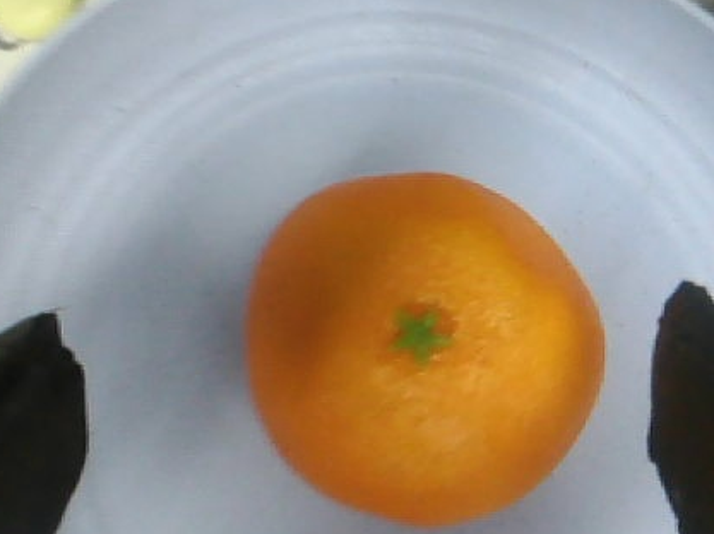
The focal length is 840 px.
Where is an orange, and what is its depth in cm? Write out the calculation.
Position in the image: (427, 332)
Opposite edges: (251, 290), (594, 404)
Apparent size = √((594 - 251)² + (404 - 290)²) = 361 px
True size ≈ 7.1 cm
Depth = focal length · true size / apparent size = 840 · 7.1 / 361 = 16.5 cm
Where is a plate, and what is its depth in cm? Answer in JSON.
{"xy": [302, 53], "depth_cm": 22.1}
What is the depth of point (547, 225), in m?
0.219
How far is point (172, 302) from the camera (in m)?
0.210
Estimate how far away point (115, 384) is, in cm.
20.3
